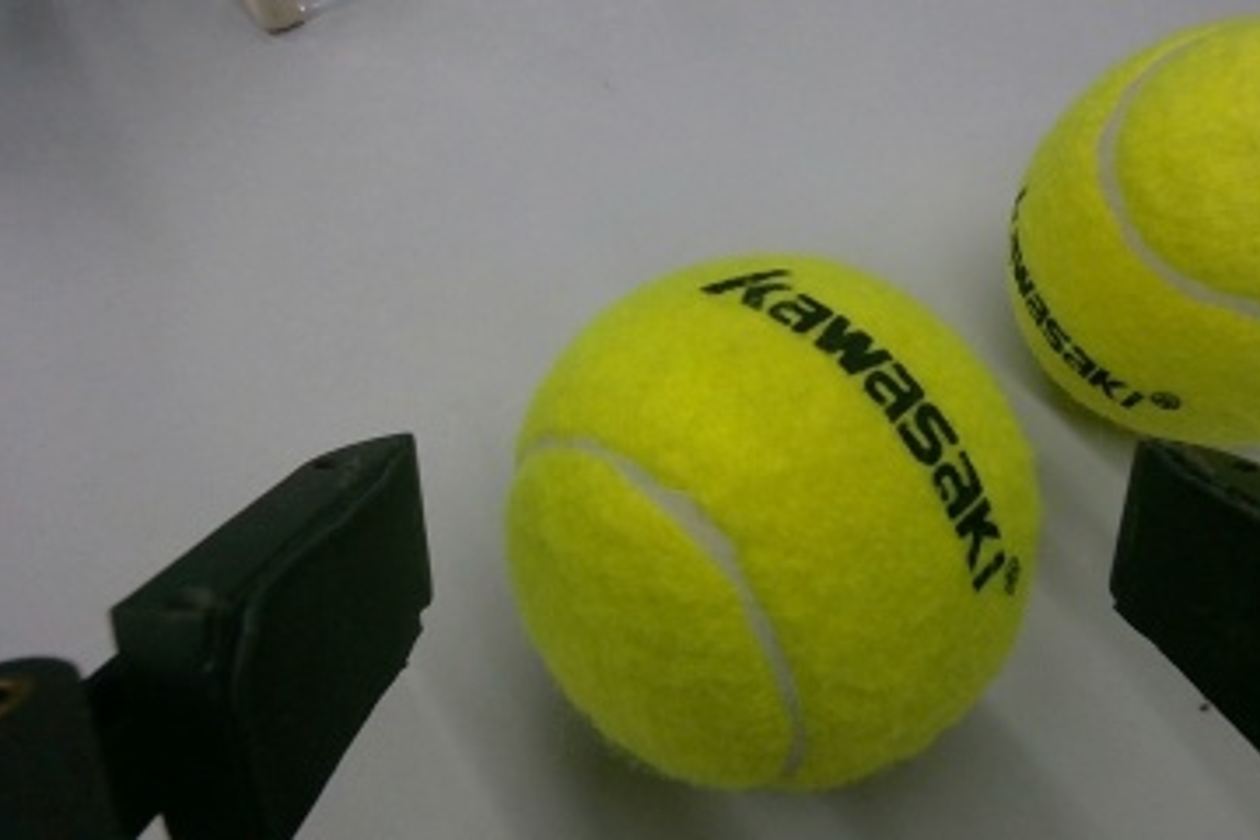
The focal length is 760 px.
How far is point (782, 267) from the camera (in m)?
0.087
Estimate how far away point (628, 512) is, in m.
0.075
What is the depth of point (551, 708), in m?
0.121
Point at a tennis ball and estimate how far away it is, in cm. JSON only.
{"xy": [771, 509], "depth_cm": 7.2}
